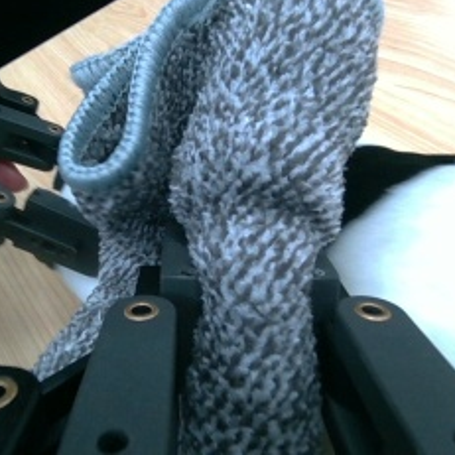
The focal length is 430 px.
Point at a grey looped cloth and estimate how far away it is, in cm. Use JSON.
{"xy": [260, 150], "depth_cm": 7.2}
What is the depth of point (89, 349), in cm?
8.6
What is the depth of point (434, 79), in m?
0.283
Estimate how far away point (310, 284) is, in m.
0.075
